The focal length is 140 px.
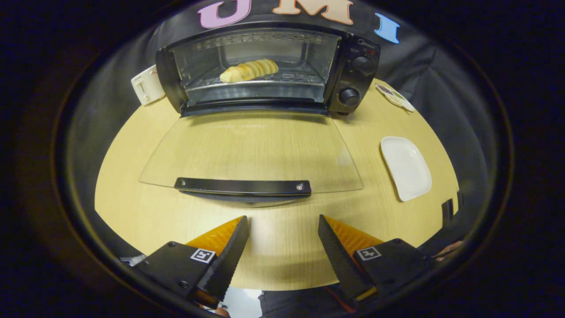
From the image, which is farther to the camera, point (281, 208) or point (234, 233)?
point (281, 208)

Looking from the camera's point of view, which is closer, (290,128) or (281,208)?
(281,208)

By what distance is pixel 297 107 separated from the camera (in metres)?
0.231

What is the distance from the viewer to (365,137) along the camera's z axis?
0.253 metres

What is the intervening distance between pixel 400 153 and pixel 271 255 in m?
0.312

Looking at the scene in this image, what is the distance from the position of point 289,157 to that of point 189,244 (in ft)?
0.595

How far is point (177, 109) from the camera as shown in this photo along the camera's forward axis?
201 mm

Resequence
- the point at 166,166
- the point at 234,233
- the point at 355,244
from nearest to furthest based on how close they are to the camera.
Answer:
the point at 355,244
the point at 234,233
the point at 166,166

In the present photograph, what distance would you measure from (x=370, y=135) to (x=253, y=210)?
26.7cm

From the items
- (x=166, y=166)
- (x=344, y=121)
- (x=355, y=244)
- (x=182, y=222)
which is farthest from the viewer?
(x=344, y=121)

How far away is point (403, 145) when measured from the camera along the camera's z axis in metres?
0.246

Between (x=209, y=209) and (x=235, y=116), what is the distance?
19.2 centimetres

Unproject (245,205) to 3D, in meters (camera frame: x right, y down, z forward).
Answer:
(-0.051, 0.058, 0.168)

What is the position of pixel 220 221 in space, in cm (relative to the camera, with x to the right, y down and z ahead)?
(-8.4, 8.2, 15.6)

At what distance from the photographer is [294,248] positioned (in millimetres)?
143

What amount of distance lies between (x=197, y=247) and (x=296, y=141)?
0.209 metres

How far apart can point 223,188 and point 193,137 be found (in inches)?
6.18

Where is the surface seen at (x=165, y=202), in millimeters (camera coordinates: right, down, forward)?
(-189, 68, 158)

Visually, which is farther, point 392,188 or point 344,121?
point 344,121

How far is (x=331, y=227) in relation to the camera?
0.376ft

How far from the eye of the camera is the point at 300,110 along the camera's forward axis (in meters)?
0.234

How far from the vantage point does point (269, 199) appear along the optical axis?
15.4 centimetres

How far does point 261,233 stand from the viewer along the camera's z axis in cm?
15.2
